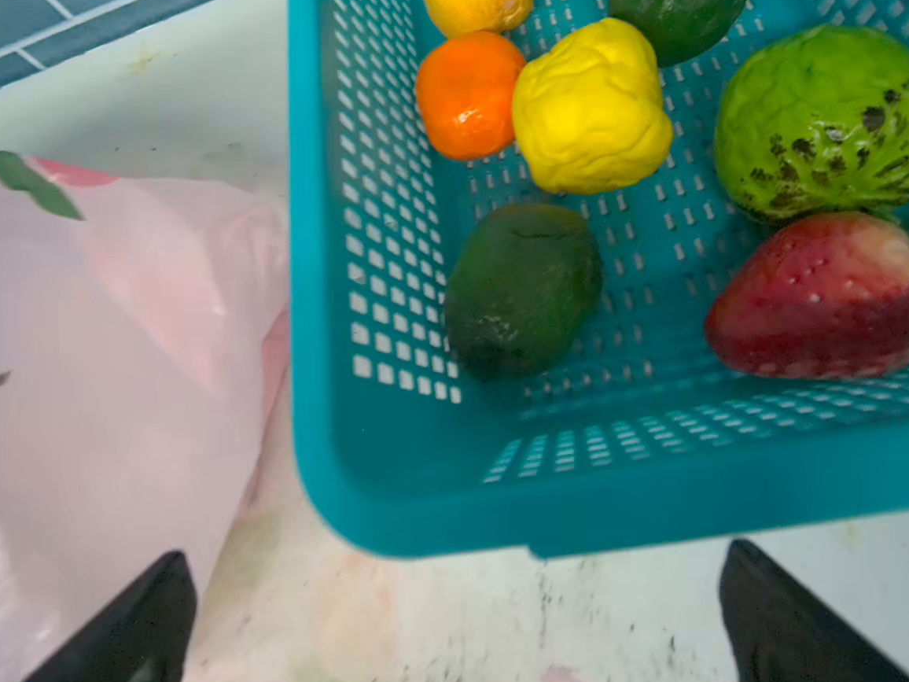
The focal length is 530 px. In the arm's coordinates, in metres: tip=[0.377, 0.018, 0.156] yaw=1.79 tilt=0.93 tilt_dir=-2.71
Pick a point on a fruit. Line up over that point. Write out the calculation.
Fruit: at (587, 105)
Going straight down, the gripper lands at: (488, 558)
Gap right in the picture ≈ 0.041 m
Gap up in the picture ≈ 0.152 m
Picture right, in the arm's axes = (cos(yaw), sin(yaw)) = (cos(1.79), sin(1.79)) = (-0.217, 0.976)
Picture up, in the arm's axes = (-sin(yaw), cos(yaw)) = (-0.976, -0.217)
Move = gap right * picture right + gap up * picture up = 0.041 * (-0.217, 0.976) + 0.152 * (-0.976, -0.217) = (-0.157, 0.007) m
Target = tip + move = (0.377, 0.018) + (-0.157, 0.007) = (0.220, 0.025) m
Length of the move = sqrt((-0.157)^2 + 0.007^2) = 0.157 m
Lined up already (within 0.02 m)? 0.157 >= 0.02, so no
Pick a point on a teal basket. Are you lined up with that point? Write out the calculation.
Teal basket: at (743, 492)
Going straight down, the gripper lands at: (488, 558)
Gap right in the picture ≈ 0.060 m
Gap up in the picture ≈ 0.013 m
Picture right, in the arm's axes = (cos(yaw), sin(yaw)) = (cos(1.79), sin(1.79)) = (-0.217, 0.976)
Picture up, in the arm's axes = (-sin(yaw), cos(yaw)) = (-0.976, -0.217)
Move = gap right * picture right + gap up * picture up = 0.060 * (-0.217, 0.976) + 0.013 * (-0.976, -0.217) = (-0.026, 0.056) m
Target = tip + move = (0.377, 0.018) + (-0.026, 0.056) = (0.351, 0.074) m
Length of the move = sqrt((-0.026)^2 + 0.056^2) = 0.062 m
Lined up (within 0.02 m)? 0.062 >= 0.02, so no
